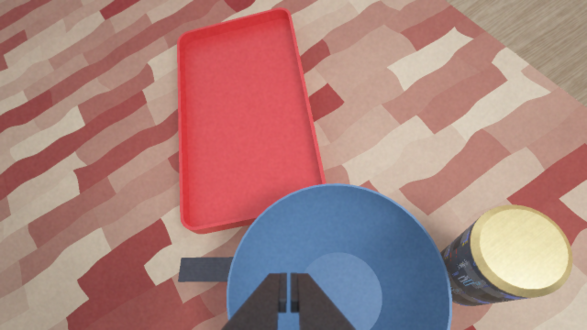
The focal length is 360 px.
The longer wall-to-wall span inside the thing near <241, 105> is 27.1 cm.
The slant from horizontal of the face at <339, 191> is 78°.
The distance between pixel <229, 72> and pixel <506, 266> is 37.4 cm.
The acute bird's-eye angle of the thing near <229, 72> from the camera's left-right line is 81°.
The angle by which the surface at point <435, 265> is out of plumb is 14°.
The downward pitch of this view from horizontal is 64°.
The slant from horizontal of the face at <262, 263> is 60°.
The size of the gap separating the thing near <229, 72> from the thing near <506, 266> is 11.6 cm.
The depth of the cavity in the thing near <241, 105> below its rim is 1.6 cm.
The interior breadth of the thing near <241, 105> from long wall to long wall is 15.0 cm.
